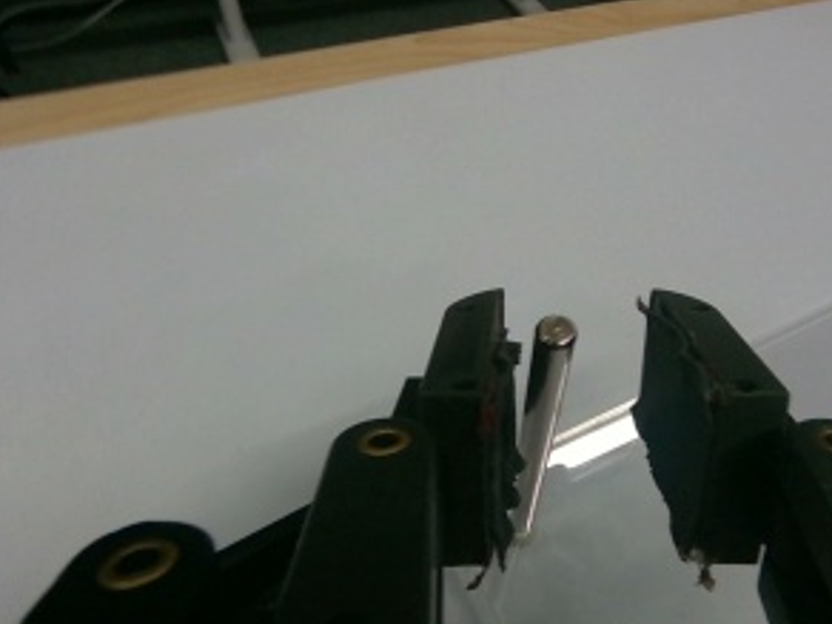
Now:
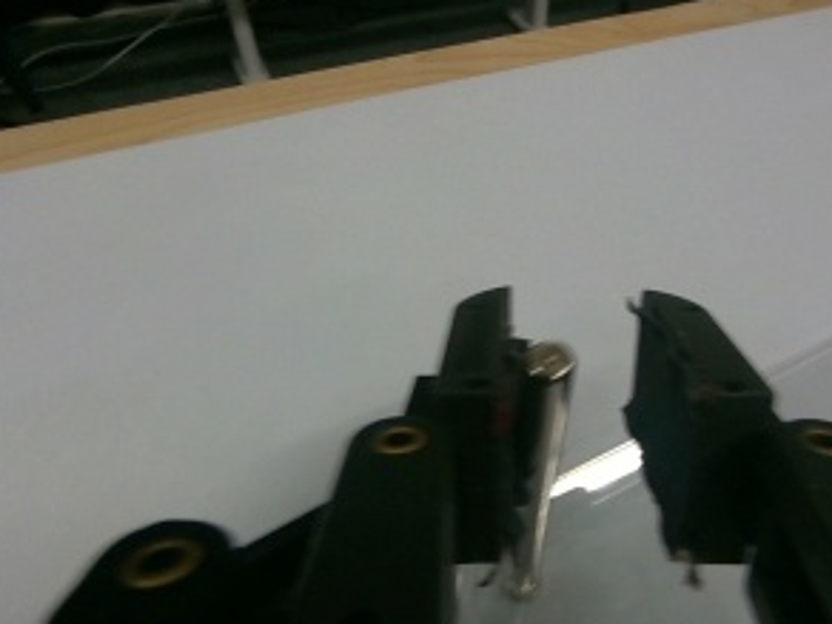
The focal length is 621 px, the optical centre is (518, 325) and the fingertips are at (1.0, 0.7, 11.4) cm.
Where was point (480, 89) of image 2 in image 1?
[478, 75]
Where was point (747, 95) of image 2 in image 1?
[736, 88]
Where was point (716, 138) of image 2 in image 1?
[705, 129]
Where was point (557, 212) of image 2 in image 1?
[551, 200]
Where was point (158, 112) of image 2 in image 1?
[156, 88]
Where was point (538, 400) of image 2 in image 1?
[545, 365]
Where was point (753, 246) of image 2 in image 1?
[738, 232]
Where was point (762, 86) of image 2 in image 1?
[749, 80]
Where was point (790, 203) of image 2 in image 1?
[774, 193]
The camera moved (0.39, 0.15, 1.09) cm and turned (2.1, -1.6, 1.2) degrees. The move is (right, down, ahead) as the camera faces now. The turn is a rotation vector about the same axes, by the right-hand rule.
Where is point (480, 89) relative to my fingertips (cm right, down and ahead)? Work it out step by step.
In image 1: (478, 75)
Lens distortion: small
With the camera's turn undone = (478, 75) rotated by (-2.1, 1.6, -1.2) degrees = (491, 102)
Disparity in y = 102 - 89 = 13 px
Pixels from centre = 102 - 325 = -223 px
Depth = (focal length × move down - pixels from centre × move ahead) / disparity = (621 × 0.15 - (-223) × 1.09) / 13 = (93.15 - (-243.07)) / 13 = 336.22 / 13 = 25.9 cm
Right of the camera = (x - centre x) × depth / focal length = (480 - 518) × 25.9 / 621 = -1.6 cm
Down from the camera = (y - centre y) × depth / focal length = (89 - 325) × 25.9 / 621 = -9.8 cm
Offset = (right, down, depth) - fingertips = (-1.6, -9.8, 25.9) - (1.0, 0.7, 11.4) = (-2.6, -10.5, 14.5) cm
Between the fingers? no
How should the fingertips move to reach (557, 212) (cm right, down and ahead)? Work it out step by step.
In image 1: (551, 200)
Lens distortion: small
With the camera's turn undone = (551, 200) rotated by (-2.1, 1.6, -1.2) degrees = (566, 222)
Disparity in y = 222 - 212 = 10 px
Pixels from centre = 222 - 325 = -103 px
Depth = (focal length × move down - pixels from centre × move ahead) / disparity = (621 × 0.15 - (-103) × 1.09) / 10 = (93.15 - (-112.27)) / 10 = 205.42 / 10 = 20.5 cm
Right of the camera = (x - centre x) × depth / focal length = (557 - 518) × 20.5 / 621 = 1.3 cm
Down from the camera = (y - centre y) × depth / focal length = (212 - 325) × 20.5 / 621 = -3.7 cm
Offset = (right, down, depth) - fingertips = (1.3, -3.7, 20.5) - (1.0, 0.7, 11.4) = (0.3, -4.4, 9.1) cm
Between the fingers? no
